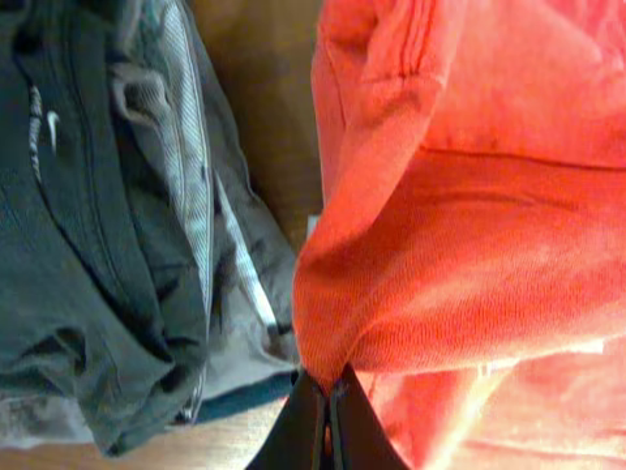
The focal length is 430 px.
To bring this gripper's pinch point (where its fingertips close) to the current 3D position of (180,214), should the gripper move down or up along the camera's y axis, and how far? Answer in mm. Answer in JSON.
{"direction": "up", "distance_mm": 44}

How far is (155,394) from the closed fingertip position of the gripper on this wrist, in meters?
0.118

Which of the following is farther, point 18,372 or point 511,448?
point 18,372

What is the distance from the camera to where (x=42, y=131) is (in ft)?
0.674

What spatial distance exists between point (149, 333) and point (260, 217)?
7.6 centimetres

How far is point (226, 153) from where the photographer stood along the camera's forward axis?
8.69 inches

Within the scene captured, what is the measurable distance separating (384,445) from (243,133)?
211mm

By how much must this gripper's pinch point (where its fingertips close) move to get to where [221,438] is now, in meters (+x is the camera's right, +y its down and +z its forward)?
(-0.064, 0.100, 0.187)

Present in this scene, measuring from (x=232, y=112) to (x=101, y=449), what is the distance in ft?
0.586

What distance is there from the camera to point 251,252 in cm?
21.6

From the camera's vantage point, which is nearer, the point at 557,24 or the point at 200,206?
the point at 557,24

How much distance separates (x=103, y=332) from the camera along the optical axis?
0.647 ft

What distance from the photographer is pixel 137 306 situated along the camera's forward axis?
0.194 metres

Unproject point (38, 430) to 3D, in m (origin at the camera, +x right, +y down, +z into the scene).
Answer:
(-0.145, 0.103, 0.228)

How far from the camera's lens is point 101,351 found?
198 mm

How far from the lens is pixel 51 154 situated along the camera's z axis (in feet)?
0.670

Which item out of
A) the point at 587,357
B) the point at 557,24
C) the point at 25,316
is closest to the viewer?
the point at 557,24

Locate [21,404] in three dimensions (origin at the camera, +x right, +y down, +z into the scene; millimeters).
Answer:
(-159, 92, 236)

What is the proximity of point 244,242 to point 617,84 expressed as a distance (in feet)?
0.590

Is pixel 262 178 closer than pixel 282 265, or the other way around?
pixel 282 265

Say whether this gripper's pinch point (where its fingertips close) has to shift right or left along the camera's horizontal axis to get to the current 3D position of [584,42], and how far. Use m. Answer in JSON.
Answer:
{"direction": "right", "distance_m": 0.109}

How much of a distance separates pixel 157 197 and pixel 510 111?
162mm

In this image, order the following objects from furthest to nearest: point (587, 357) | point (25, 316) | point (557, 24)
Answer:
point (25, 316), point (587, 357), point (557, 24)

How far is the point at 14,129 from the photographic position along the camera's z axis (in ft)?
0.688

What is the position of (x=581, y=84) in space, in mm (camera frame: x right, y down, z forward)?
(112, -63, 171)

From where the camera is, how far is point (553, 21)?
167 millimetres

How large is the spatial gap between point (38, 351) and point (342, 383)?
21.2cm
